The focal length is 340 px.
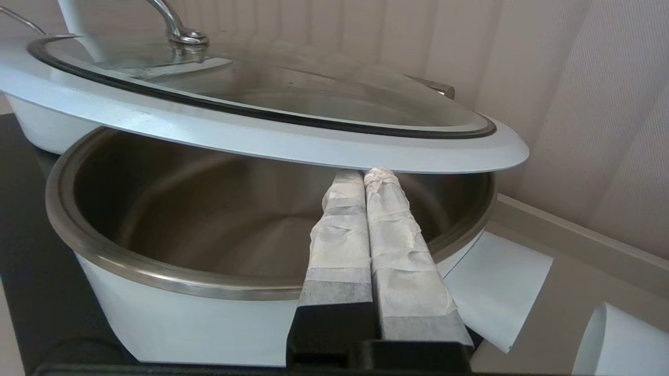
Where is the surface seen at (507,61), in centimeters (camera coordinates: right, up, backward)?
(17.9, 13.4, -34.9)

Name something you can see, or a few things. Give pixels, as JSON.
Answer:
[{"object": "pot", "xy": [172, 314]}, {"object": "lid", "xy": [292, 141]}]

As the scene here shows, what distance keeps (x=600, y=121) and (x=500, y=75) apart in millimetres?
104

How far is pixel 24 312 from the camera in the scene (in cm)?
24.9

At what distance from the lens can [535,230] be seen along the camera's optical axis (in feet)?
1.20

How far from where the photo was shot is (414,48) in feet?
1.40

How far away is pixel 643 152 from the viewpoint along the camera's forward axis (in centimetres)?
28.9

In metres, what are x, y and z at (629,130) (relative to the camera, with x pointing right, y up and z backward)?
(0.257, 0.051, -0.292)

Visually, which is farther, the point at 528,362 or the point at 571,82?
the point at 571,82

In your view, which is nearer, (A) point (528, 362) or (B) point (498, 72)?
(A) point (528, 362)

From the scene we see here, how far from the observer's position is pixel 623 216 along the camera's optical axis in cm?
31.3

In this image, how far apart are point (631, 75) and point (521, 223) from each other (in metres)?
0.17

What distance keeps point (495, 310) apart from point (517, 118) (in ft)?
0.83

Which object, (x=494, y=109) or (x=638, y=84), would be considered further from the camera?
(x=494, y=109)

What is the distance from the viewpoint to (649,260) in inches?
11.79

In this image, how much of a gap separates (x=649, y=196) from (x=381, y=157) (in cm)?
31.0

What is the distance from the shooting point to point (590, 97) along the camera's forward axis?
30.6 centimetres

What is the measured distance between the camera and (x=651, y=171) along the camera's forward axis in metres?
0.29
